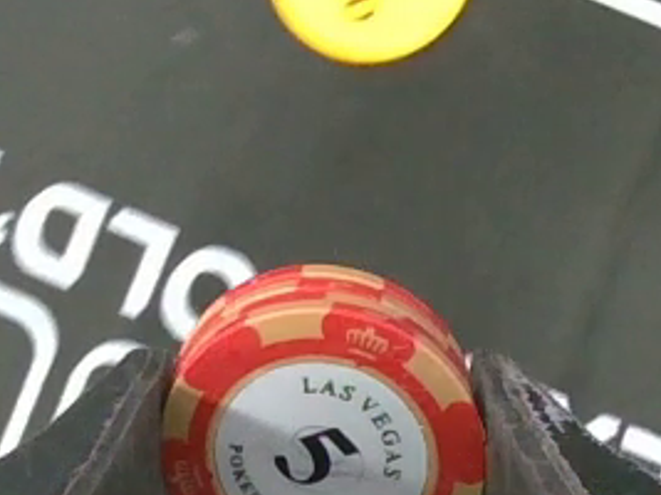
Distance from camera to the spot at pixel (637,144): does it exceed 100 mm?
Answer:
yep
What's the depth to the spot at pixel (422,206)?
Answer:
Relative to the camera, the spot at pixel (422,206) sits at a depth of 261 mm.
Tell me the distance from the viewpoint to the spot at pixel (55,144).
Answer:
The photo places the spot at pixel (55,144) at a depth of 266 mm.
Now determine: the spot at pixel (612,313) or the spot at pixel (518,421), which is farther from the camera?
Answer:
Comparing the spot at pixel (612,313) with the spot at pixel (518,421), the object at greater depth is the spot at pixel (612,313).
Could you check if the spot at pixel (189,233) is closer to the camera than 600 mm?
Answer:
yep
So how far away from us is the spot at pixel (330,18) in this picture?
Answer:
As far as I can tell, the spot at pixel (330,18) is 258 mm from the camera.
